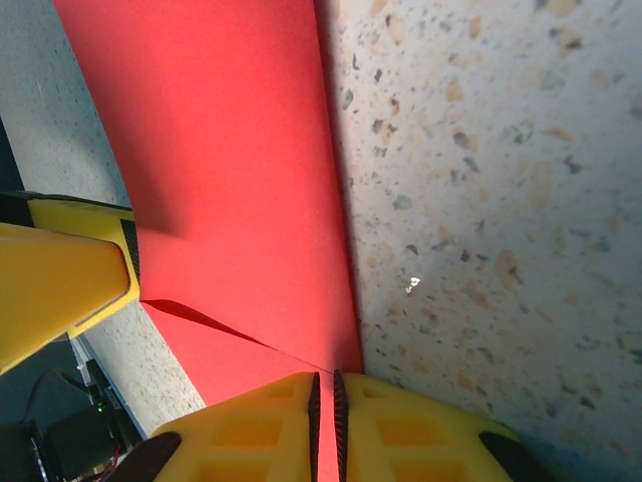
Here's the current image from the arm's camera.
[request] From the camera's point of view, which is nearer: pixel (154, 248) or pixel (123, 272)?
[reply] pixel (123, 272)
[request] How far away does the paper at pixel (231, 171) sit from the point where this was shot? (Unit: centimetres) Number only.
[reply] 9.5
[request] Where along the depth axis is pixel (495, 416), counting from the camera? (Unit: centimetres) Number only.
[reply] 6.5
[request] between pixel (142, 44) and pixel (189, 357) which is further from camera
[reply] pixel (189, 357)
